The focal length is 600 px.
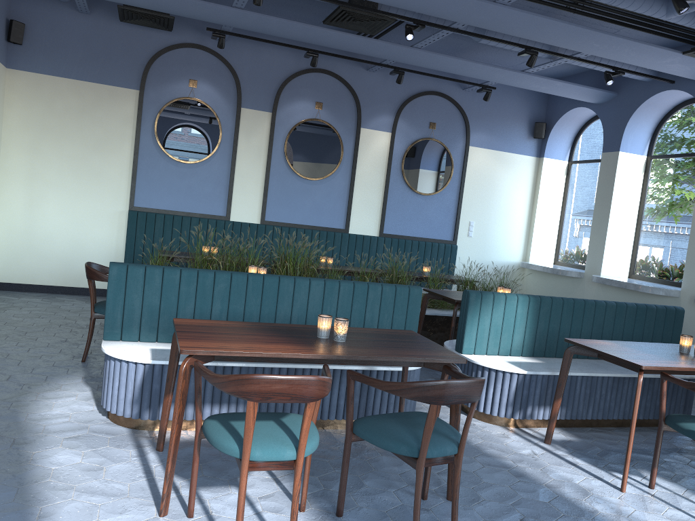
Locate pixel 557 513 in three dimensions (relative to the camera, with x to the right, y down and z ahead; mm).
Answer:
(1104, 1329, 3164)

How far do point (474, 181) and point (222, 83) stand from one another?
4.02 m

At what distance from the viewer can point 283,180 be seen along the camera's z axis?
8.39 m

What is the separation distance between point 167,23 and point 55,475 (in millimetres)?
5770

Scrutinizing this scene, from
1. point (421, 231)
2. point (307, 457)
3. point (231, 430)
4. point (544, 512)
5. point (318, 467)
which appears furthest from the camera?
point (421, 231)

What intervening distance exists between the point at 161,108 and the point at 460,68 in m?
3.85

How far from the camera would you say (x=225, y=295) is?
4040 mm

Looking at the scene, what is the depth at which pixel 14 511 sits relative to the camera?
2580mm

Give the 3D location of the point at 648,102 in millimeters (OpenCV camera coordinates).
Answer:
(3857, -2031, 7712)

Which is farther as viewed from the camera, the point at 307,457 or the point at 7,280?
the point at 7,280

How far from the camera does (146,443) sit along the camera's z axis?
3.44m

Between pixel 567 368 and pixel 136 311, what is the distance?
2.91 meters

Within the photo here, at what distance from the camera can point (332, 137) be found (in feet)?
28.0

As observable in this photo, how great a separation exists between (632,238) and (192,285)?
658 centimetres

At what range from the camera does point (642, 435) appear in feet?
15.2

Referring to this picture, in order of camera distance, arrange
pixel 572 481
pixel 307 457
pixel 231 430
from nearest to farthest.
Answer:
pixel 231 430 < pixel 307 457 < pixel 572 481

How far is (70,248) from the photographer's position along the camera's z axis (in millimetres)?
7613

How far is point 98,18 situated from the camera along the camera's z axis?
743cm

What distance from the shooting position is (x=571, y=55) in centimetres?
678

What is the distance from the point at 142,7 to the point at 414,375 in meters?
4.99

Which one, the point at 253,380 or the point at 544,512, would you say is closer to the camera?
the point at 253,380

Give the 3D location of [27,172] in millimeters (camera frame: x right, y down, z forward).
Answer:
(-3918, -1076, 7368)

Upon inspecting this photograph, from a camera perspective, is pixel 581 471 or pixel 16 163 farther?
pixel 16 163
